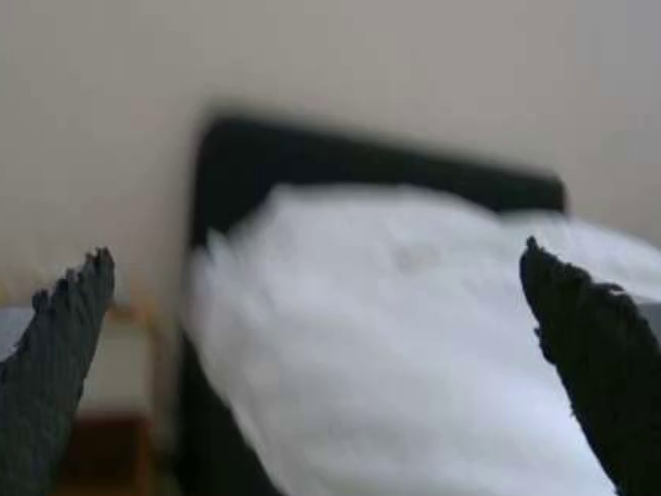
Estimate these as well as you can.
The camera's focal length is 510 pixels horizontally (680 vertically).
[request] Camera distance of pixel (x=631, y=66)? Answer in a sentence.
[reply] Relative to the camera, pixel (x=631, y=66) sits at a depth of 87.6 inches.
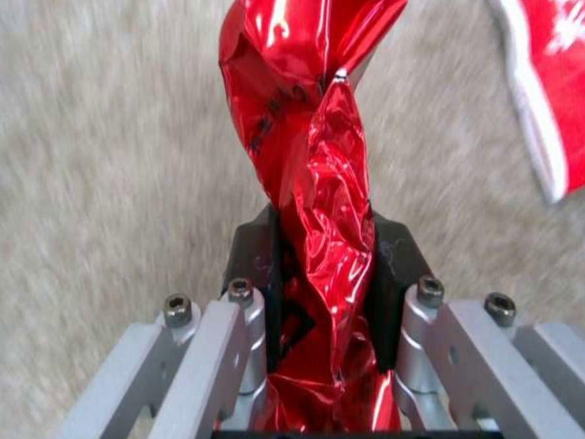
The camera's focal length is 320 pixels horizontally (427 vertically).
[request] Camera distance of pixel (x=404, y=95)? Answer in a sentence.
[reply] Relative to the camera, pixel (x=404, y=95) sits at a depth of 8.6 inches.
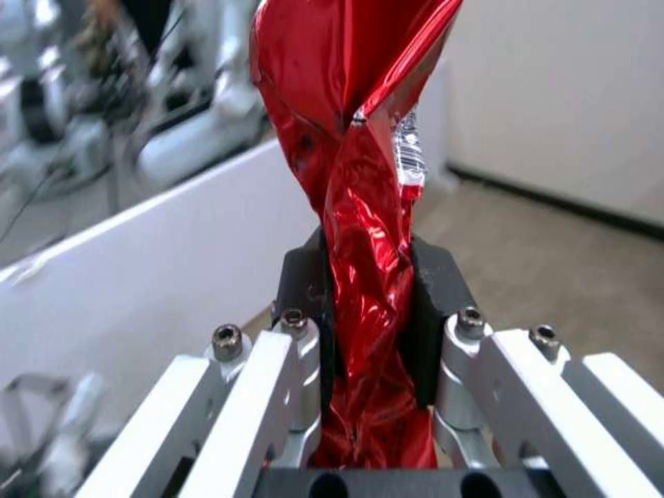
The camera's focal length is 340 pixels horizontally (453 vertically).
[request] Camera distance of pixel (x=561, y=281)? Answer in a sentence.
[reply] Relative to the camera, pixel (x=561, y=281) sits at a depth of 43.4 inches.
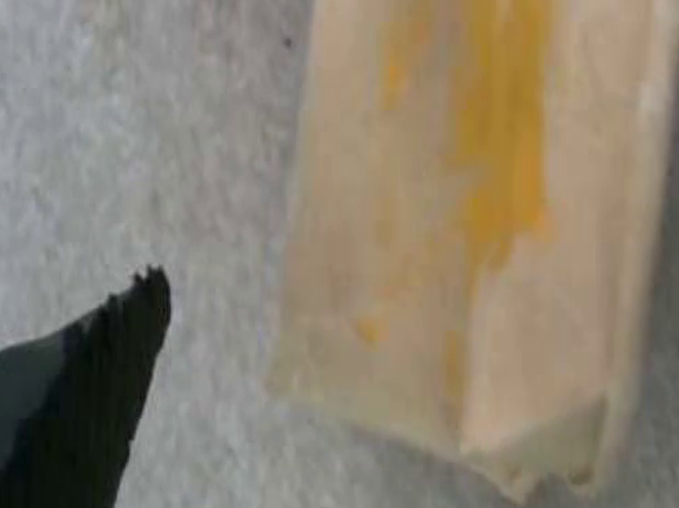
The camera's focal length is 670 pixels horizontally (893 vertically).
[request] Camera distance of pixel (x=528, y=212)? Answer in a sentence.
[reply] Relative to the camera, pixel (x=528, y=212) sits at a depth of 5.4 inches.
